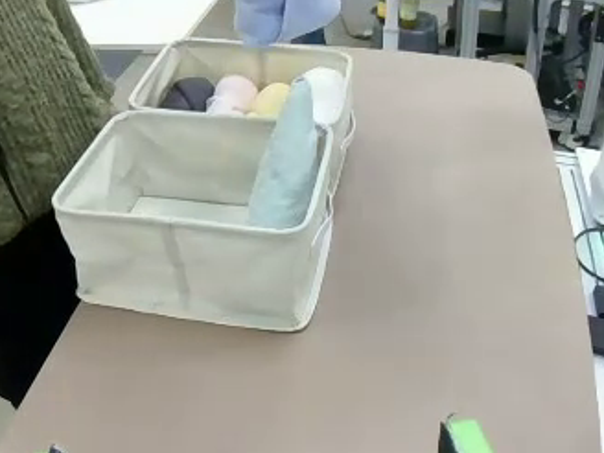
[request] Where along the depth axis is pixel x=100, y=0, counting from the camera? Tell me briefly.
[reply] 1.518m from the camera.
[request] Relative to pixel x=267, y=290, how far back does pixel x=431, y=212 sit? Tell me briefly.
[reply] My estimate is 0.256m.
[request] Pixel x=308, y=372 and pixel x=124, y=295: distance? Tell me briefly.
[reply] About 0.219m, straight-line.
[request] Checking: how far is pixel x=560, y=363 from my camera right now? Tell me briefly.
[reply] Roughly 0.747m.
[request] What depth does the camera see pixel x=308, y=372 at? Tell me briefly.
[reply] Its depth is about 0.692m.
